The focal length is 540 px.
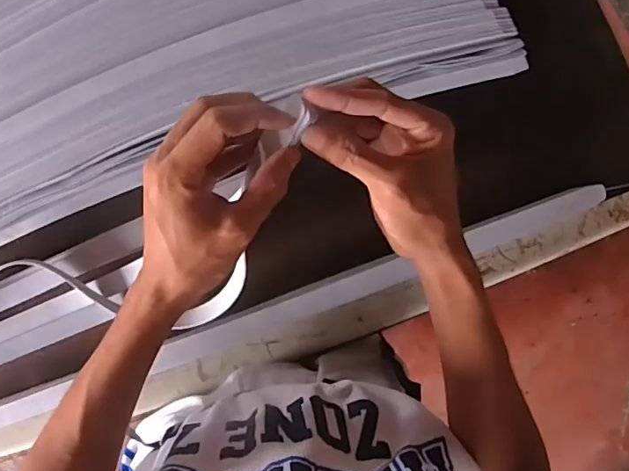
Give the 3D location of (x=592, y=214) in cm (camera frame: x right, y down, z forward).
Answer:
(32.1, -3.1, 56.3)

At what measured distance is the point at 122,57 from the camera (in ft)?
1.714

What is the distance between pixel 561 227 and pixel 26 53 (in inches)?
24.59

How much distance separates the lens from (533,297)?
136.1 centimetres

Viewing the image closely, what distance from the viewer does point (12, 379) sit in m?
0.535

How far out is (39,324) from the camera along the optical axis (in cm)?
53.5

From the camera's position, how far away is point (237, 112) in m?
0.287

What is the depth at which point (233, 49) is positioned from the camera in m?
0.532

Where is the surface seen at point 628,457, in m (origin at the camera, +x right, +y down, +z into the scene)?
(0.991, 0.630, 1.350)

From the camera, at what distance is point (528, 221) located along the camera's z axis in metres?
0.562

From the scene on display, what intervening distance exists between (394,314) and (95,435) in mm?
359

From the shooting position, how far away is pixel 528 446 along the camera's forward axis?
14.48 inches

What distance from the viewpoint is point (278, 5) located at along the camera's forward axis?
534 mm

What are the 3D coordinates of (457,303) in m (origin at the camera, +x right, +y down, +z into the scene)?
(0.097, 0.044, 0.355)
